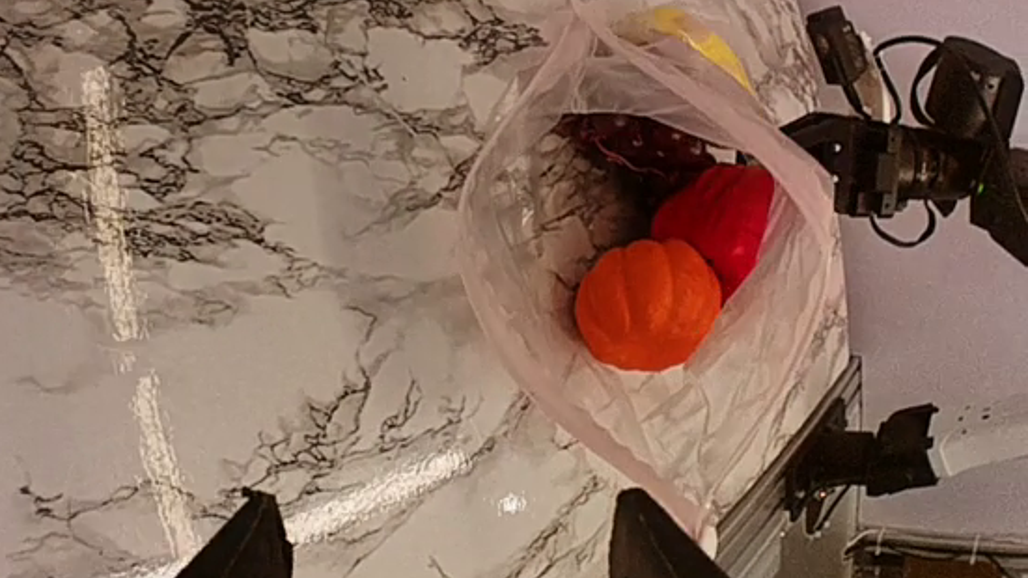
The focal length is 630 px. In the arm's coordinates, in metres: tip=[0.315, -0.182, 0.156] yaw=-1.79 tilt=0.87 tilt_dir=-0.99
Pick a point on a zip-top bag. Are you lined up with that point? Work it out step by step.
Zip-top bag: pixel (672, 409)
Where the gripper would land if it went straight down: (185, 396)
Error right in the picture ≈ 0.310 m
Error up in the picture ≈ -0.047 m
Picture right, in the arm's axes = (cos(yaw), sin(yaw)) = (cos(-1.79), sin(-1.79)) = (-0.217, -0.976)
Picture up, in the arm's axes = (-sin(yaw), cos(yaw)) = (0.976, -0.217)
Move = error right * picture right + error up * picture up = 0.310 * (-0.217, -0.976) + (-0.047) * (0.976, -0.217) = (-0.113, -0.292) m
Target = tip + move = (0.315, -0.182) + (-0.113, -0.292) = (0.202, -0.474) m
Length of the move = sqrt((-0.113)^2 + (-0.292)^2) = 0.313 m
Lined up (within 0.02 m)? 0.313 >= 0.02, so no
